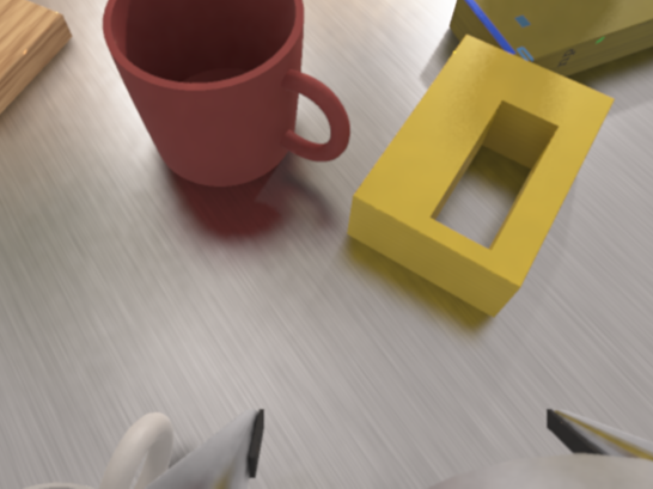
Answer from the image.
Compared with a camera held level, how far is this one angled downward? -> 64°
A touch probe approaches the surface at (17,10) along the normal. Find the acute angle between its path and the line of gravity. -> 0°
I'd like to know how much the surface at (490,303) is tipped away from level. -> 90°
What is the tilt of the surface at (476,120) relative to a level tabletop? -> 0°
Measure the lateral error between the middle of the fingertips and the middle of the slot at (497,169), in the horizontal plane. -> 14.6 centimetres
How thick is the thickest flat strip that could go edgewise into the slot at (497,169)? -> 3.1 centimetres
